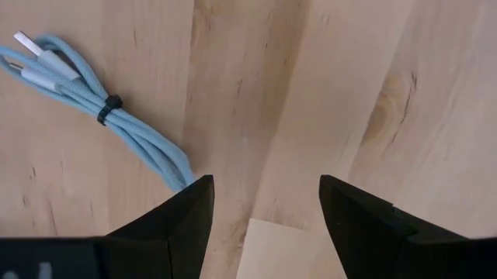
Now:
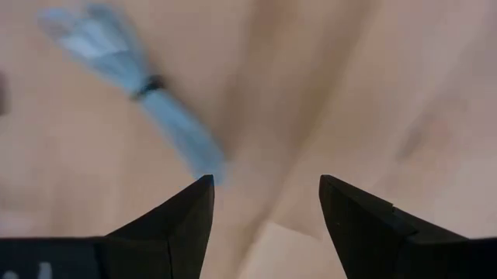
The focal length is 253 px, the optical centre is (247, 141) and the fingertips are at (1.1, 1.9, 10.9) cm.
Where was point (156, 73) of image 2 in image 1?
[110, 94]
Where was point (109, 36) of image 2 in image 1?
[59, 65]
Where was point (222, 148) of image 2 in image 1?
[191, 154]
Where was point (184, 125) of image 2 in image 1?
[150, 139]
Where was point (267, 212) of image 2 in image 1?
[249, 208]
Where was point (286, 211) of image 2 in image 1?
[267, 205]
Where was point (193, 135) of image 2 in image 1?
[160, 146]
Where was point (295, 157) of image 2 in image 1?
[265, 153]
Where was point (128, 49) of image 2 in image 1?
[79, 75]
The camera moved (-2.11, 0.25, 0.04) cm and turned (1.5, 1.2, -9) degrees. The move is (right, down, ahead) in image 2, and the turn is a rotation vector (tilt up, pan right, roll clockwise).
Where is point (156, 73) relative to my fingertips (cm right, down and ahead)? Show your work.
In image 1: (110, 94)
Lens distortion: small
Corrected for the turn = (110, 94) rotated by (-1.5, -1.2, 9) degrees = (113, 79)
Shift in x = 113 - 156 = -43 px
Pixels from centre = 113 - 247 = -134 px
Depth = (focal length * move right - pixels from centre * move ahead) / shift = (253 * (-2.11) - (-134) * 0.04) / (-43) = (-533.83 - (-5.36)) / (-43) = -528.47 / (-43) = 12.3 cm
Right of the camera = (x - centre x) * depth / focal length = (156 - 247) * 12.3 / 253 = -4.4 cm
Down from the camera = (y - centre y) * depth / focal length = (73 - 141) * 12.3 / 253 = -3.3 cm
From the fingertips = (right, down, depth) - fingertips = (-4.4, -3.3, 12.3) - (1.1, 1.9, 10.9) = (-5.5, -5.2, 1.4) cm
Between the fingers? no
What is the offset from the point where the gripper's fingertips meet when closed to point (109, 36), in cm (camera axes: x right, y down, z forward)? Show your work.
In image 1: (59, 65)
Lens distortion: small
Corrected for the turn = (59, 65) rotated by (-1.5, -1.2, 9) degrees = (66, 42)
Shift in x = 66 - 109 = -43 px
Pixels from centre = 66 - 247 = -181 px
Depth = (focal length * move right - pixels from centre * move ahead) / shift = (253 * (-2.11) - (-181) * 0.04) / (-43) = (-533.83 - (-7.24)) / (-43) = -526.59 / (-43) = 12.2 cm
Right of the camera = (x - centre x) * depth / focal length = (109 - 247) * 12.2 / 253 = -6.7 cm
Down from the camera = (y - centre y) * depth / focal length = (36 - 141) * 12.2 / 253 = -5.1 cm
From the fingertips = (right, down, depth) - fingertips = (-6.7, -5.1, 12.2) - (1.1, 1.9, 10.9) = (-7.8, -7.0, 1.3) cm
Between the fingers? no
